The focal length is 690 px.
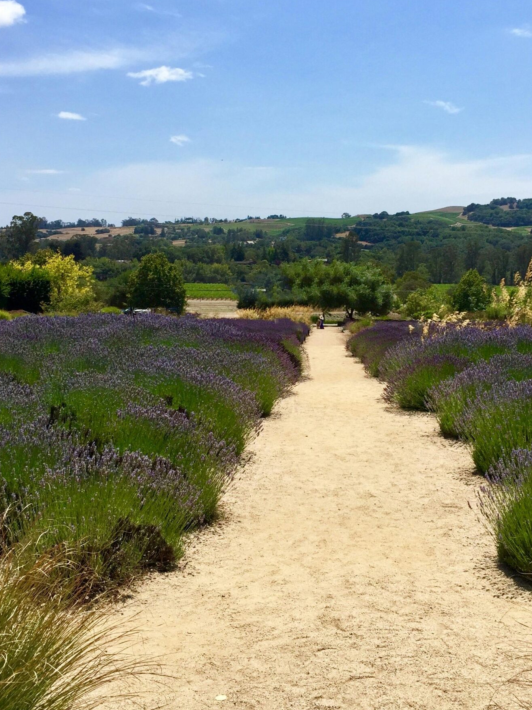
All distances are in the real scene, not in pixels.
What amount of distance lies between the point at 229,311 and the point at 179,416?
48161 mm

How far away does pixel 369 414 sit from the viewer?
10156 millimetres

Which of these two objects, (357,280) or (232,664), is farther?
(357,280)

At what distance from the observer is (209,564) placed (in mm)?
4553

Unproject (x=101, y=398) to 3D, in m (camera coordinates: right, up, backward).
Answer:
(-1.43, -0.37, -6.17)

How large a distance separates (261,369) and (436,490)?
469 cm

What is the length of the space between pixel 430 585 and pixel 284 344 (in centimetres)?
1225

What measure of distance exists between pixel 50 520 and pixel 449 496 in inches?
136

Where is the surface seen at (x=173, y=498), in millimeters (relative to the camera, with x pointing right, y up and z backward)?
(-621, -968, -4822)

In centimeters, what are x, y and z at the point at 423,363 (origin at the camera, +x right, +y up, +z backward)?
(245, -13, -1069)

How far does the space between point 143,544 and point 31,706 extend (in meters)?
1.96

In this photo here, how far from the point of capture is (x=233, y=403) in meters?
7.48

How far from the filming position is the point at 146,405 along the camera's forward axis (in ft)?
20.7

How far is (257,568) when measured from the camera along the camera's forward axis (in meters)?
4.46

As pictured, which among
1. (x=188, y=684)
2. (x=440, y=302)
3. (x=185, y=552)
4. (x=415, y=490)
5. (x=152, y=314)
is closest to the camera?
(x=188, y=684)

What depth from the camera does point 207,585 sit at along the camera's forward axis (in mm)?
4180

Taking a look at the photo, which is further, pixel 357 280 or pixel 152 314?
pixel 357 280

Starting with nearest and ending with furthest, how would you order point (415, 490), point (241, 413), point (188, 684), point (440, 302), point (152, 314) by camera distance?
point (188, 684), point (415, 490), point (241, 413), point (152, 314), point (440, 302)

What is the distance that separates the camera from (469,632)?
339 cm

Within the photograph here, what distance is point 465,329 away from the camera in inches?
500

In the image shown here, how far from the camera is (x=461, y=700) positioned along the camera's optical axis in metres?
2.74

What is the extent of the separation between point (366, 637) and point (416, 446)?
4.73 meters

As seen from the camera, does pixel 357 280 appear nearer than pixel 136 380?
No
